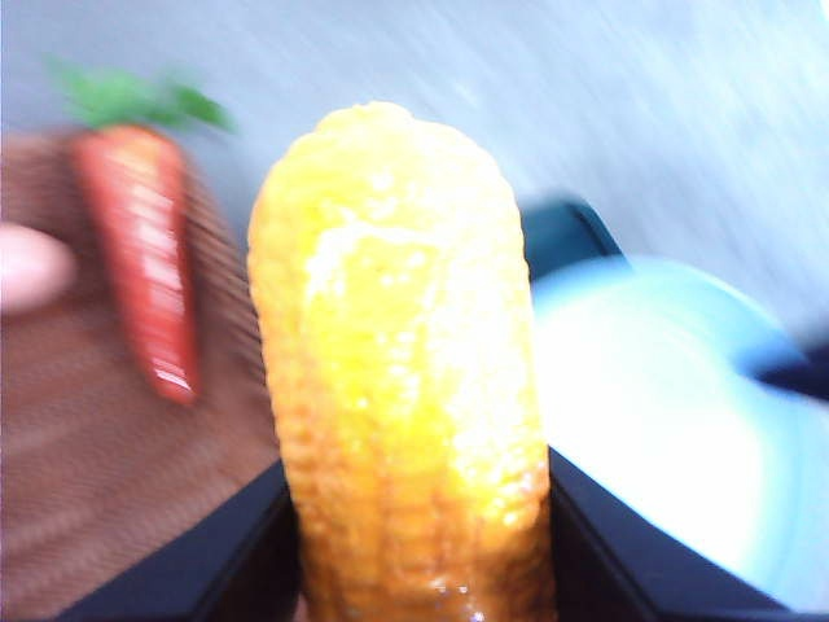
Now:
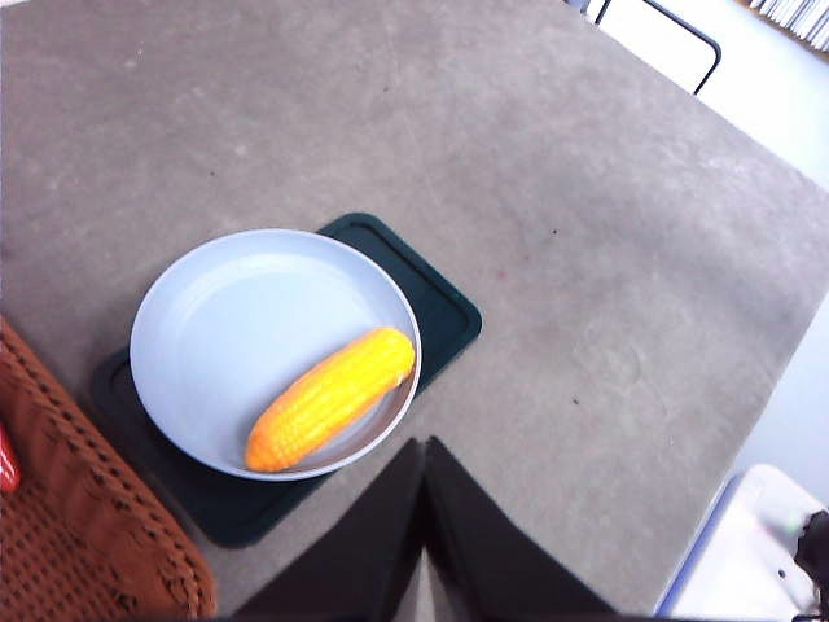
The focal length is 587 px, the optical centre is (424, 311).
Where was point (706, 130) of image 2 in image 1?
out of view
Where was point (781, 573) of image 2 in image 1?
out of view
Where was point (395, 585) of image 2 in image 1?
on the gripper
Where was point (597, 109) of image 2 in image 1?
out of view
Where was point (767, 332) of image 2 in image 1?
out of view
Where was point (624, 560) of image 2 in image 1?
out of view
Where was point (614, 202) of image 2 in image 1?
out of view
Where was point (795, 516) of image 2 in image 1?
out of view
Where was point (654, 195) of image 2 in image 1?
out of view
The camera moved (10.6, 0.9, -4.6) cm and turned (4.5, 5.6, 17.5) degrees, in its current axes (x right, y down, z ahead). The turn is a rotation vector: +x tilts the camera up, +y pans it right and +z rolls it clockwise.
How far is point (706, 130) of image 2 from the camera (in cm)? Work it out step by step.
Match in image 1: out of view, so can't triangulate
Estimated depth ≈ 77.8 cm
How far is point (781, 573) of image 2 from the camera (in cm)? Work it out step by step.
Match in image 1: out of view, so can't triangulate
Estimated depth ≈ 45.0 cm
